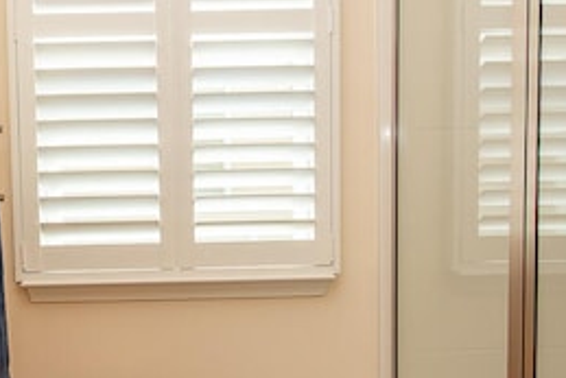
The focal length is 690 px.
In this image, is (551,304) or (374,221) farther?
(374,221)

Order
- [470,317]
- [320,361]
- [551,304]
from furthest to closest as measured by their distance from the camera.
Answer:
[320,361] → [470,317] → [551,304]

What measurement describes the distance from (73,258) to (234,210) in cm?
49

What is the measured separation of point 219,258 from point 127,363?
0.42 metres

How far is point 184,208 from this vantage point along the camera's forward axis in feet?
6.46

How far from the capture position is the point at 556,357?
145 centimetres

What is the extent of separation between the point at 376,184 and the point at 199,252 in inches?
22.2

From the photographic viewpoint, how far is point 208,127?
78.0 inches

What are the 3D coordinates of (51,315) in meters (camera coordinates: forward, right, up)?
(1.95, -0.68, -0.37)

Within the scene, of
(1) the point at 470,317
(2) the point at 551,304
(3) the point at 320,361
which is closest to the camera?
(2) the point at 551,304

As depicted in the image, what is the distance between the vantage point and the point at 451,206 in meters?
1.84

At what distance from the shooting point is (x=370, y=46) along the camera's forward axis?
6.97 ft

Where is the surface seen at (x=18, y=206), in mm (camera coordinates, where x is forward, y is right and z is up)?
(1873, -752, -48)

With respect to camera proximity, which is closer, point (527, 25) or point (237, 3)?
point (527, 25)

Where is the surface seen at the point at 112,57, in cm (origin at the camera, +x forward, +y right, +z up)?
(192, -48, 37)

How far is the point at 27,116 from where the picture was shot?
1.87m

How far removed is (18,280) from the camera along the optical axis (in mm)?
1878

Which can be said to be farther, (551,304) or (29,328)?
(29,328)

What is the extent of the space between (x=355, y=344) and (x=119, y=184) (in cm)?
85

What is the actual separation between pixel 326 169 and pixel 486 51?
1.82 ft

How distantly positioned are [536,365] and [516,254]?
0.22 meters

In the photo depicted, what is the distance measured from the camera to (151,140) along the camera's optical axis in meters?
1.94

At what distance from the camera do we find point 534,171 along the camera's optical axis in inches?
58.3
